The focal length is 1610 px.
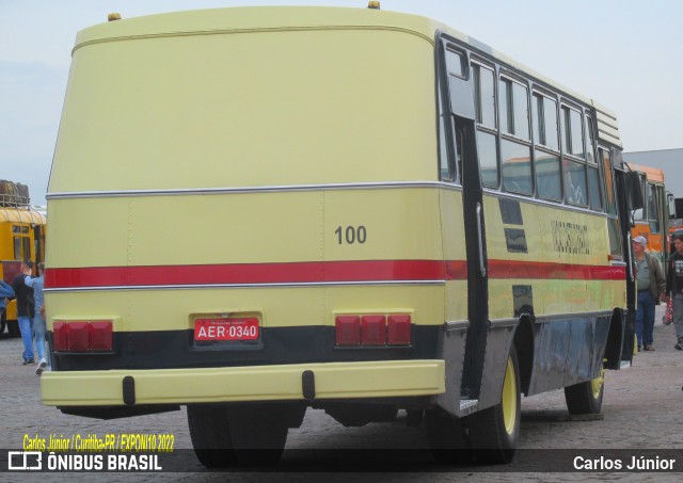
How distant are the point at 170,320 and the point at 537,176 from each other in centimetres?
422

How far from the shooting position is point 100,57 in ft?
34.1

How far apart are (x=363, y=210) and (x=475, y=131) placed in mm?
1601

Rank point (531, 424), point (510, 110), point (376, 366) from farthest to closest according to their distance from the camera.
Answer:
point (531, 424) → point (510, 110) → point (376, 366)

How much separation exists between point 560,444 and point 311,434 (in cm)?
242

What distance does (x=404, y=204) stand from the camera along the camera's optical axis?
9.80 metres

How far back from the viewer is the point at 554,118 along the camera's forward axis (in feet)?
45.8

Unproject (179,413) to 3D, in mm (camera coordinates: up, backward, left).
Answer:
(-1797, -16859, 1691)

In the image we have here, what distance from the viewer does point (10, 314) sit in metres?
41.1

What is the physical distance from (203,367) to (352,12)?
2406 mm

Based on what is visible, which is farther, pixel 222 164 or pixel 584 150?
pixel 584 150

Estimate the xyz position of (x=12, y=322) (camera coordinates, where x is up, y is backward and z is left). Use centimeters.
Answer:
(-211, -4184, 854)

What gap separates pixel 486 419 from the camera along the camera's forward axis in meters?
11.5

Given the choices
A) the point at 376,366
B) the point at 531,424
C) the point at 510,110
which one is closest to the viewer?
the point at 376,366

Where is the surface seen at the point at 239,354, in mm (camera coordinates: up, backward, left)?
(-688, -9805, 620)

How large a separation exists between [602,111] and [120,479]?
280 inches

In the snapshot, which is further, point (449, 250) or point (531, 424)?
point (531, 424)

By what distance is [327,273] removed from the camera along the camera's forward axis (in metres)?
9.79

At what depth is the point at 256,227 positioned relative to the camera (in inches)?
389

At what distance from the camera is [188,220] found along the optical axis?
9.98 meters

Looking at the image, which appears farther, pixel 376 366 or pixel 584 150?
pixel 584 150

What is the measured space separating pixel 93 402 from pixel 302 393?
4.31 feet

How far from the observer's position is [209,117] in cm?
1011
